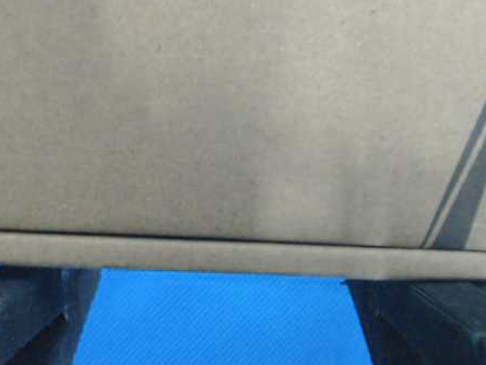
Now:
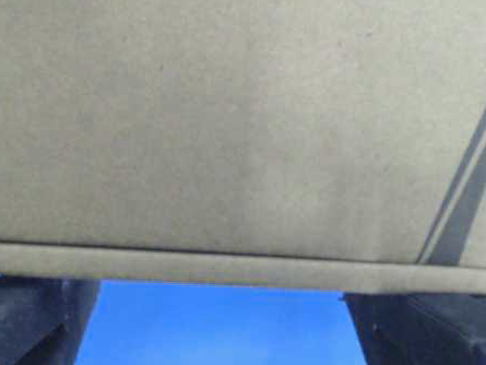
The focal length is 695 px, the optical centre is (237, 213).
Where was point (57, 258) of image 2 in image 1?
moved
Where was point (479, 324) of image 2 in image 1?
on the gripper
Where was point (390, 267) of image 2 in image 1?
moved
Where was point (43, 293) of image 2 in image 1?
on the gripper
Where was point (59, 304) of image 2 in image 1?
on the gripper
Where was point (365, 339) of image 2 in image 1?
on the gripper
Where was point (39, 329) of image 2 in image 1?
on the gripper
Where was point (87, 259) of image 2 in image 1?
moved
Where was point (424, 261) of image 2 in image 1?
moved
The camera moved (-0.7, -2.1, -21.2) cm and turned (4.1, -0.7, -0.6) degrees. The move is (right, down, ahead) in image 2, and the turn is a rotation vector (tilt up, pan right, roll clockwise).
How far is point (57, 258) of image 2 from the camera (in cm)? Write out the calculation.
In image 1: it moved, so can't triangulate
Estimated depth ≈ 10.1 cm
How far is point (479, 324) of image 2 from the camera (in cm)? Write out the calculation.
In image 1: it moves with the camera, so can't triangulate
Estimated depth ≈ 9.9 cm
